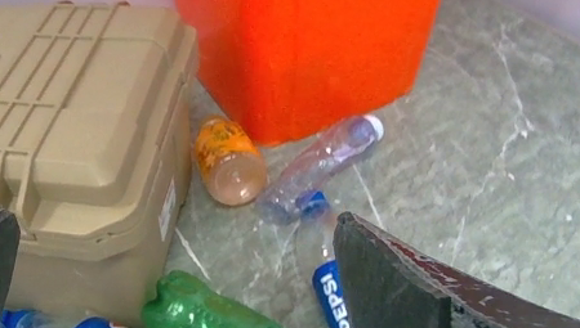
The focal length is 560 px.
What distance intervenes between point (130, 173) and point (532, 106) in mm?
539

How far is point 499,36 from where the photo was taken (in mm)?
822

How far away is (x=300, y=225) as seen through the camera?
1.853 ft

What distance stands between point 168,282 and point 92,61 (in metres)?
0.188

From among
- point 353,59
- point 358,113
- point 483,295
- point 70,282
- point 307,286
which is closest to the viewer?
point 483,295

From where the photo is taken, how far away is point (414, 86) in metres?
0.739

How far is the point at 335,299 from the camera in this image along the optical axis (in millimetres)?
467

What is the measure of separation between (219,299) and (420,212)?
24.3cm

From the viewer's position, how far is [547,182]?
63.3 cm

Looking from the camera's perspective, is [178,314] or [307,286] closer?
[178,314]

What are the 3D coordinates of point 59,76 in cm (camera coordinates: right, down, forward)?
(-17.0, -6.5, 38.9)

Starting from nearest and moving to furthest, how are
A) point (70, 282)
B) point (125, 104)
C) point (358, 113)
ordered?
point (125, 104)
point (70, 282)
point (358, 113)

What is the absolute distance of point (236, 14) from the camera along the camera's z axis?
542 millimetres

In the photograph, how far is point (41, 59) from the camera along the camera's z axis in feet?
1.324

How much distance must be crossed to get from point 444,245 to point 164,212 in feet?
0.892

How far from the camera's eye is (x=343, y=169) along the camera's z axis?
0.628m

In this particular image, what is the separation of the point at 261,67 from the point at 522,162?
1.007 ft

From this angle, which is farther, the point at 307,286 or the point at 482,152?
the point at 482,152

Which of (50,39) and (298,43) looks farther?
(298,43)

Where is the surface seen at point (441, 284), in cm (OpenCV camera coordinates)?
(2.5, 2.0, 10.0)

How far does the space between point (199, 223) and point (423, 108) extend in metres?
0.316

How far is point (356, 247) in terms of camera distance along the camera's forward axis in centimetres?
13.5

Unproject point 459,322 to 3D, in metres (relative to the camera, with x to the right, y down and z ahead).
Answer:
(0.024, 0.023, 0.086)
